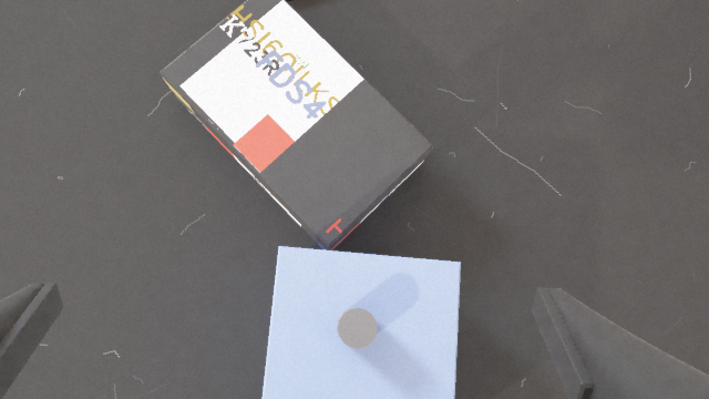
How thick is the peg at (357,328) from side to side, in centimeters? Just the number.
1
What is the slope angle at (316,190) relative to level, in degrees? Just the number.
0
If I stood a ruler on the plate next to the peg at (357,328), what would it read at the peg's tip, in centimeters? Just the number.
1
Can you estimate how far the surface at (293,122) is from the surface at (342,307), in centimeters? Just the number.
8
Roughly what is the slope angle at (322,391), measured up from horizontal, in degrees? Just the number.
0
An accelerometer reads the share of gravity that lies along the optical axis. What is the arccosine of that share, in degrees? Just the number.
12
